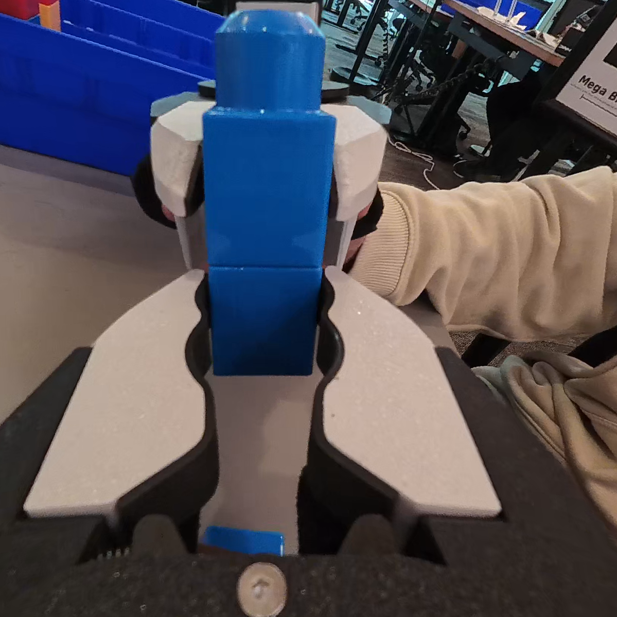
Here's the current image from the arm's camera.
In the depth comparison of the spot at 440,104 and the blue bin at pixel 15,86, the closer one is the blue bin at pixel 15,86.
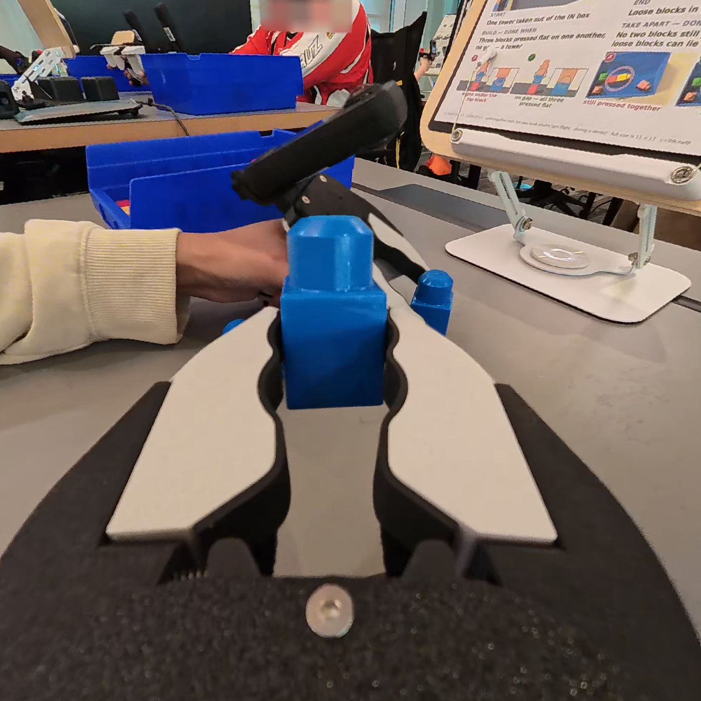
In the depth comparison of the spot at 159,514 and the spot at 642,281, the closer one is the spot at 159,514.
